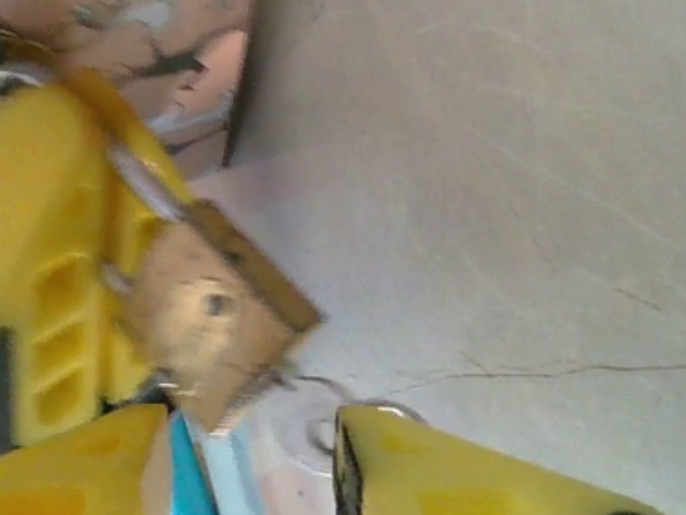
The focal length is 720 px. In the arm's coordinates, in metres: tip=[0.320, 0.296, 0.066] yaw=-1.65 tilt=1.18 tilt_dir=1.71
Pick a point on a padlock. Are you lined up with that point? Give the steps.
Padlock: pixel (210, 320)
Where the gripper would land if lowered straight down: (569, 315)
Gap right in the image ≈ -0.019 m
Gap up in the image ≈ 0.002 m
Image right, in the arm's axes = (cos(yaw), sin(yaw)) = (cos(-1.65), sin(-1.65)) = (-0.079, -0.997)
Image up, in the arm's axes = (-sin(yaw), cos(yaw)) = (0.997, -0.079)
Move = gap right × image right + gap up × image up = -0.019 × (-0.079, -0.997) + 0.002 × (0.997, -0.079) = (0.003, 0.019) m
Goal = tip + move = (0.320, 0.296) + (0.003, 0.019) = (0.323, 0.315) m
Length of the move = √(0.003² + 0.019²) = 0.019 m
Lined up (within 0.02 m)? 0.019 < 0.02, so yes
